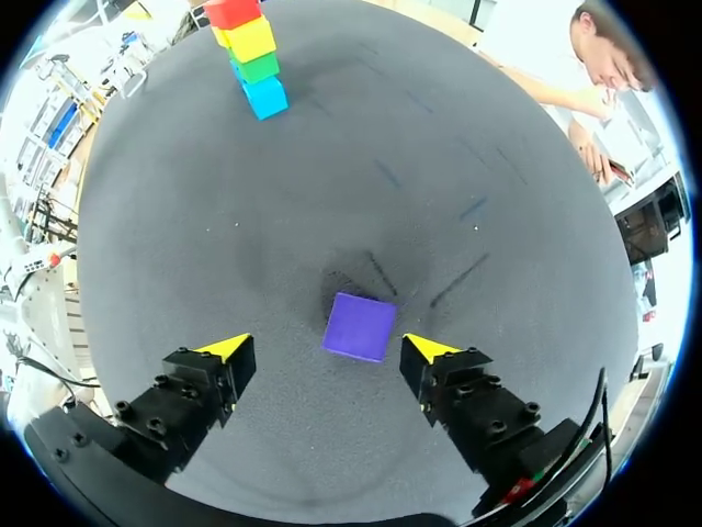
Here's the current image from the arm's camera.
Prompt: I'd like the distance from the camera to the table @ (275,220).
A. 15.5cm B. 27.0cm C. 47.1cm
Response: A. 15.5cm

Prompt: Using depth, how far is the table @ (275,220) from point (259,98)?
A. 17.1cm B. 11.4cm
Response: B. 11.4cm

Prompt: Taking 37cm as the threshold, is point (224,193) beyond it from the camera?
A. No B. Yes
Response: A. No

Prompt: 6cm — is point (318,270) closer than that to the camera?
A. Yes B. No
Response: B. No

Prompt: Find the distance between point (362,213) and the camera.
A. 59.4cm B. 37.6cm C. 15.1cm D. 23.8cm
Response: C. 15.1cm

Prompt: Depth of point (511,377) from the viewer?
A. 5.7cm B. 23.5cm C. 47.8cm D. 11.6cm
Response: D. 11.6cm

